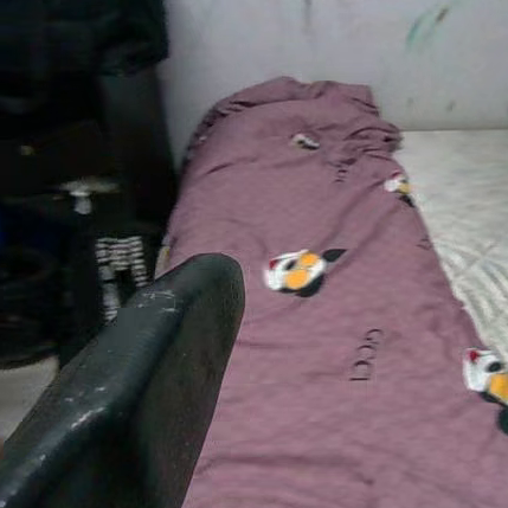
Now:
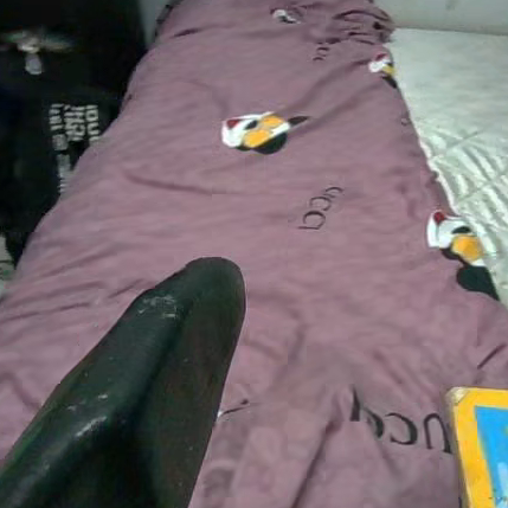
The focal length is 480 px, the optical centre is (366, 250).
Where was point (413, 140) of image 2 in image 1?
[437, 265]
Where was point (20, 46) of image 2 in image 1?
[72, 192]
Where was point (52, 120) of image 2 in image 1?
[99, 253]
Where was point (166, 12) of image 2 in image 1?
[194, 140]
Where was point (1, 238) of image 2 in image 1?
[52, 362]
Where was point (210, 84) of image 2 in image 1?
[246, 222]
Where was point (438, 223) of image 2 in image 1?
[473, 362]
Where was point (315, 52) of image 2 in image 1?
[335, 175]
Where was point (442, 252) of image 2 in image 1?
[480, 396]
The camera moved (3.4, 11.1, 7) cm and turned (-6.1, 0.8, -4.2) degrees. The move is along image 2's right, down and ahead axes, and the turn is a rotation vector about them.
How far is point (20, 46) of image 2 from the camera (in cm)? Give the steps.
In image 1: (72, 192)
Lens distortion: small
Without the rotation = (72, 192) rotated by (6.1, -0.8, 4.2) degrees = (63, 116)
Shift in y = 116 − 46 = 70 px
Pixels from centre = 116 − 250 = -134 px
Depth = (focal length × move down − pixels from centre × move ahead) / shift = (480 × 11.1 − (-134) × 7) / 70 = (5328 − (-938)) / 70 = 6266 / 70 = 89.5 cm
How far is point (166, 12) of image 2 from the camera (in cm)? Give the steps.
In image 1: (194, 140)
Lens distortion: small
Without the rotation = (194, 140) rotated by (6.1, -0.8, 4.2) degrees = (191, 71)
Shift in y = 71 − 12 = 59 px
Pixels from centre = 71 − 250 = -179 px
Depth = (focal length × move down − pixels from centre × move ahead) / shift = (480 × 11.1 − (-179) × 7) / 59 = (5328 − (-1253)) / 59 = 6581 / 59 = 111.5 cm
